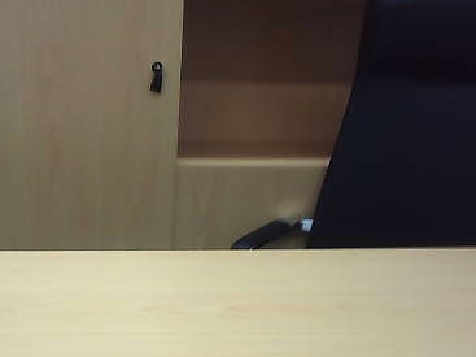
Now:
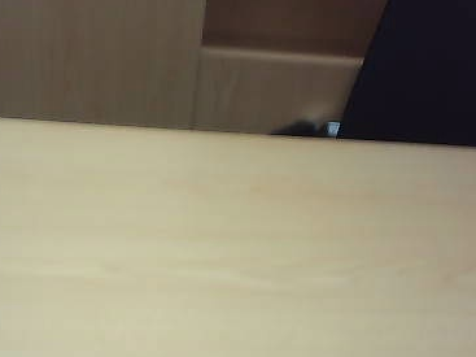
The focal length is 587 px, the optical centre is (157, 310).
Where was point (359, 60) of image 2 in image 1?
[326, 160]
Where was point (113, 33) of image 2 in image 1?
[94, 153]
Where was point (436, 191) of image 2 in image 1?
[405, 297]
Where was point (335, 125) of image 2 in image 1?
[308, 222]
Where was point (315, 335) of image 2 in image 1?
out of view
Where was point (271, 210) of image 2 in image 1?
[249, 331]
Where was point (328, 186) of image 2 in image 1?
[302, 299]
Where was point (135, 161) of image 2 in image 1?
[118, 286]
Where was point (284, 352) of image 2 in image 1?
out of view
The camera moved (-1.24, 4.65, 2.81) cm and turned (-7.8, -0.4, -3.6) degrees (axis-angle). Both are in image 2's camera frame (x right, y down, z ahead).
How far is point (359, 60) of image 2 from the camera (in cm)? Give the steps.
Match in image 1: (326, 160)
Lens distortion: small
With the camera's turn undone = (326, 160) rotated by (7.8, 0.4, 3.6) degrees = (350, 83)
Disparity in y = 83 - 60 = 23 px
Pixels from centre = 83 - 310 = -227 px
Depth = (focal length * move down - pixels from centre * move ahead) / disparity = (587 * 4.65 - (-227) * 2.81) / 23 = (2729.55 - (-637.87)) / 23 = 3367.42 / 23 = 146.4 cm
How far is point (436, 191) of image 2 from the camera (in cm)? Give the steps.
Match in image 1: (405, 297)
Lens distortion: small
With the camera's turn undone = (405, 297) rotated by (7.8, 0.4, 3.6) degrees = (415, 232)
Disparity in y = 232 - 191 = 41 px
Pixels from centre = 232 - 310 = -78 px
Depth = (focal length * move down - pixels from centre * move ahead) / disparity = (587 * 4.65 - (-78) * 2.81) / 41 = (2729.55 - (-219.18)) / 41 = 2948.73 / 41 = 71.9 cm
